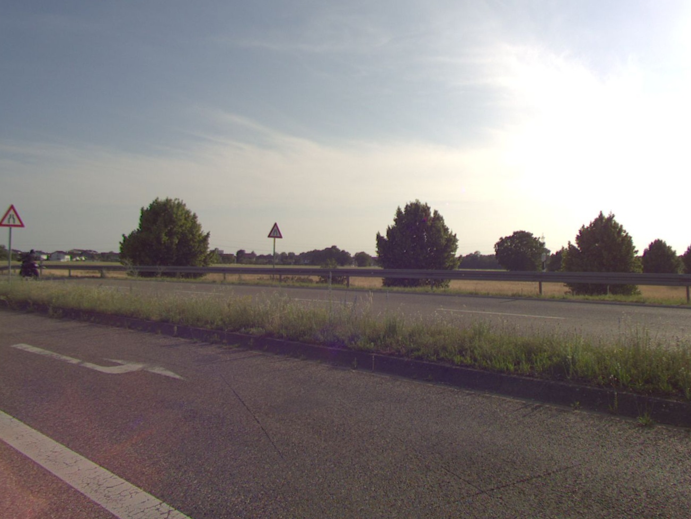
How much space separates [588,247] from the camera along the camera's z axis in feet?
102

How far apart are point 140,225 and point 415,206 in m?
19.4

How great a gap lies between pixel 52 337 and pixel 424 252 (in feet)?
72.4

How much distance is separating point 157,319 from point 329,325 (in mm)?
4142

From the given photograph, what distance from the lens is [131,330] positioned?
34.6ft

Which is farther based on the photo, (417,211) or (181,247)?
(181,247)

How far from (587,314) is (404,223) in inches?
785

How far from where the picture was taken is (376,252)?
31.6 meters

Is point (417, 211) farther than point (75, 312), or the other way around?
point (417, 211)

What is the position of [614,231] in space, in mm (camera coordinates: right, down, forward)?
(16205, -1629, 30854)

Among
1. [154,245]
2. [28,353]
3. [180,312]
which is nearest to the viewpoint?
[28,353]

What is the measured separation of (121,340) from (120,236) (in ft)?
99.0

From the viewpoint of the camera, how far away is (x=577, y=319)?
417 inches

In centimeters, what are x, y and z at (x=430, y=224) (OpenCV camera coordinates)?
(499, -199, 3046)

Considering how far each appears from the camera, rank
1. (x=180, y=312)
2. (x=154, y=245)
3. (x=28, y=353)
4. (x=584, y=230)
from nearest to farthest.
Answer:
1. (x=28, y=353)
2. (x=180, y=312)
3. (x=584, y=230)
4. (x=154, y=245)

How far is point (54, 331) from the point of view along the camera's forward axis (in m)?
10.9

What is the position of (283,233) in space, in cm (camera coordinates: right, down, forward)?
(-291, -121, 2531)

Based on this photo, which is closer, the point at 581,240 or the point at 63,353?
the point at 63,353

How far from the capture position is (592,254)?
3110 centimetres

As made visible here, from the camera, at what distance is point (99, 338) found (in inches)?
388

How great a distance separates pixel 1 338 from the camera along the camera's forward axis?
10.1m

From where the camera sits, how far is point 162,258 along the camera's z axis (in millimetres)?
35815

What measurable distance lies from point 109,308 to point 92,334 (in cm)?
237
